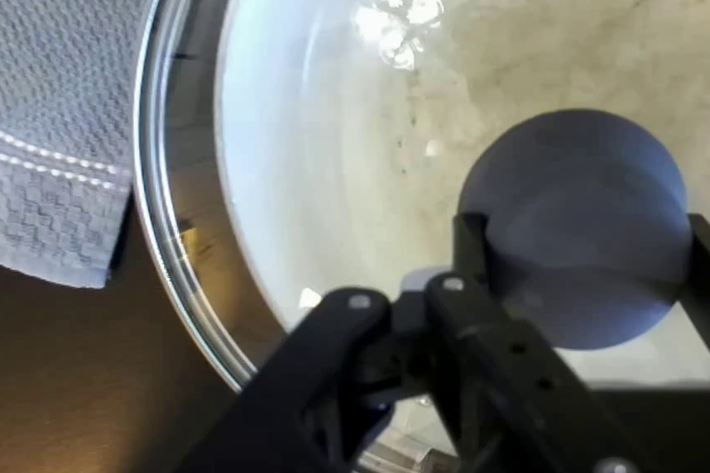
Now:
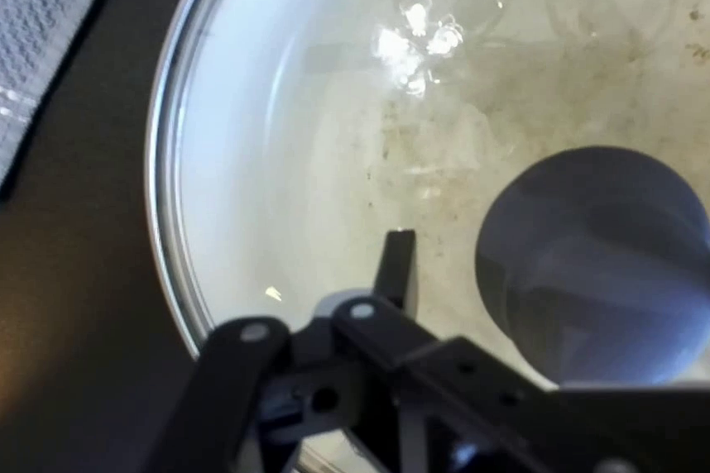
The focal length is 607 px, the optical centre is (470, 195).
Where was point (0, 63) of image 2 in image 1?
[99, 142]
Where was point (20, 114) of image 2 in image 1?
[121, 185]
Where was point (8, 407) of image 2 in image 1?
[146, 458]
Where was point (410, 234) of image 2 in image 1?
moved
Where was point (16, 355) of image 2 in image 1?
[147, 408]
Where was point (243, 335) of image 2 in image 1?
on the gripper
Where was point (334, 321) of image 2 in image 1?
on the gripper
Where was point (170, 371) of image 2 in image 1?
hidden
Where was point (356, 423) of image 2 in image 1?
on the gripper
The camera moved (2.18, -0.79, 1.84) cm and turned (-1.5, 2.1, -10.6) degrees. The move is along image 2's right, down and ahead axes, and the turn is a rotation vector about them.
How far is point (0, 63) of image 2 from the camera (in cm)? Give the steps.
In image 1: (99, 142)
Lens distortion: small
Without the rotation = (99, 142) rotated by (1.5, -2.1, 10.6) degrees = (84, 53)
Shift in x = 84 − 0 = 84 px
Pixels from centre = 84 − 470 = -386 px
Depth = (focal length × move right − pixels from centre × move ahead) / shift = (607 × 2.18 − (-386) × 1.84) / 84 = (1323.26 − (-710.24)) / 84 = 2033.5 / 84 = 24.2 cm
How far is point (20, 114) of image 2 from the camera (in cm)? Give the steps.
In image 1: (121, 185)
Lens distortion: small
Without the rotation = (121, 185) rotated by (1.5, -2.1, 10.6) degrees = (100, 101)
Shift in x = 100 − 20 = 80 px
Pixels from centre = 100 − 470 = -370 px
Depth = (focal length × move right − pixels from centre × move ahead) / shift = (607 × 2.18 − (-370) × 1.84) / 80 = (1323.26 − (-680.8)) / 80 = 2004.06 / 80 = 25.1 cm
